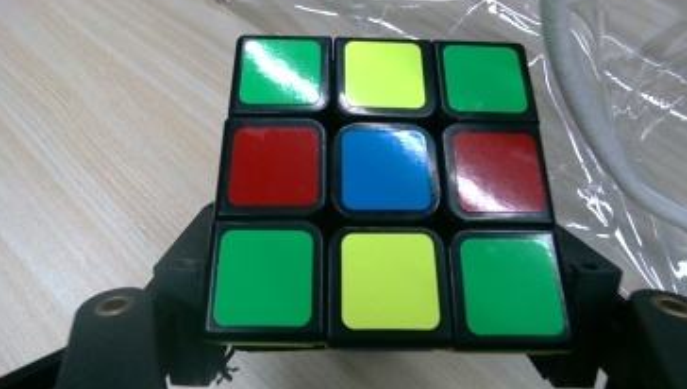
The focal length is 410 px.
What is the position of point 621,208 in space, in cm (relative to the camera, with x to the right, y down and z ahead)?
(10.6, 0.5, 15.8)

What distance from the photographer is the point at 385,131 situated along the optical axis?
67 mm

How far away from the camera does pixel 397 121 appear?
69 mm

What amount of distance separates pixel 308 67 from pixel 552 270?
0.051 metres

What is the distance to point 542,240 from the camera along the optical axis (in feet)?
0.209

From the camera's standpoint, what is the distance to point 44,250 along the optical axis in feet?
0.500

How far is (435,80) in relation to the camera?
71 millimetres

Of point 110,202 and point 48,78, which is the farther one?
point 48,78

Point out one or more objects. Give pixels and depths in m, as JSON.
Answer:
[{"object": "scrambled puzzle cube", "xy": [385, 187], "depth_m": 0.064}]

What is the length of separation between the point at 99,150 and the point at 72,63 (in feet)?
0.168

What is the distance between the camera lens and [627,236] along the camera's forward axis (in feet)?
0.507

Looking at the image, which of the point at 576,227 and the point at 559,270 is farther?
the point at 576,227

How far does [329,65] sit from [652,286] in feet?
0.482

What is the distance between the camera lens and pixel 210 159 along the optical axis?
0.167 metres

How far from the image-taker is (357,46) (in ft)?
0.237

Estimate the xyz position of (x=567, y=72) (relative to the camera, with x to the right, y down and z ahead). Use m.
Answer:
(0.097, -0.053, 0.181)
